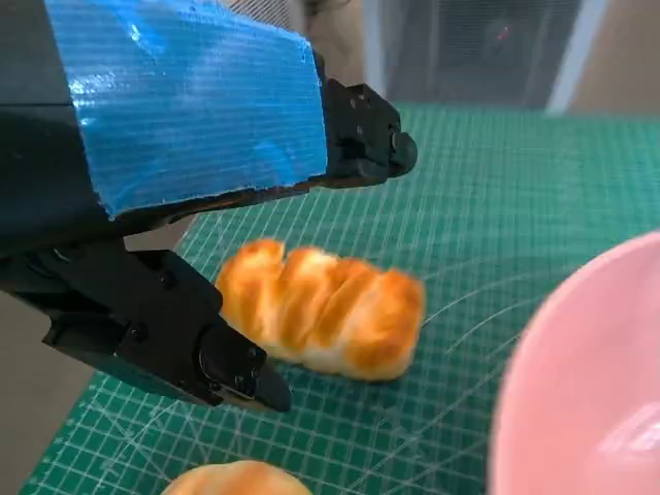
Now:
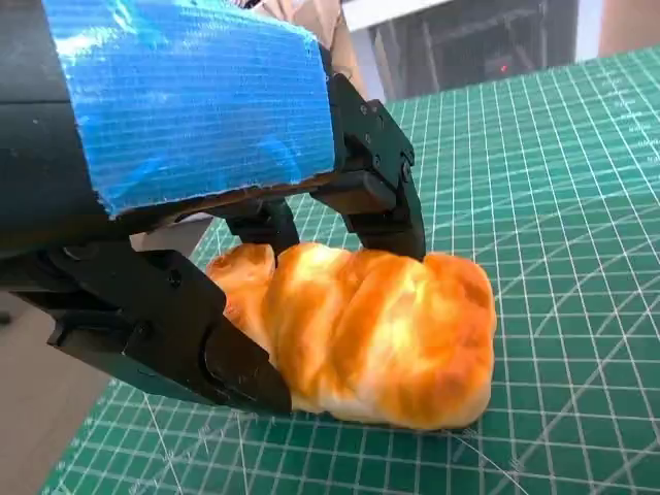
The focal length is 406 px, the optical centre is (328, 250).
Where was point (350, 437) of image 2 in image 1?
[319, 383]
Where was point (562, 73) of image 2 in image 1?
[532, 122]
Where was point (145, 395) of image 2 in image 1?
hidden
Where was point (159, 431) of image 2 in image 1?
hidden
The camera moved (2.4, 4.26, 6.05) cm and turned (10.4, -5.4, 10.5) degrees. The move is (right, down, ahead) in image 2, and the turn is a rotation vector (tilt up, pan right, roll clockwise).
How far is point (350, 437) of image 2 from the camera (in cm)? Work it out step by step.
In image 1: (319, 383)
Lens distortion: small
Corrected for the turn = (319, 383) rotated by (-10.4, 5.4, -10.5) degrees = (392, 467)
Parallax in x = 392 - 350 = 42 px
Pixels from centre = 392 - 328 = 64 px
Depth = (focal length × move right - pixels from centre × move ahead) / parallax = (406 × 2.4 - 64 × 6.05) / 42 = (974.4 - 387.2) / 42 = 587.2 / 42 = 14.0 cm
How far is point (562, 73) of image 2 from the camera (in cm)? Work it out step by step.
In image 1: (532, 122)
Lens distortion: small
Corrected for the turn = (532, 122) rotated by (-10.4, 5.4, -10.5) degrees = (550, 157)
Parallax in y = 157 - 73 = 84 px
Pixels from centre = 157 - 250 = -93 px
Depth = (focal length × move down - pixels from centre × move ahead) / parallax = (406 × 4.26 - (-93) × 6.05) / 84 = (1729.56 - (-562.65)) / 84 = 2292.21 / 84 = 27.3 cm
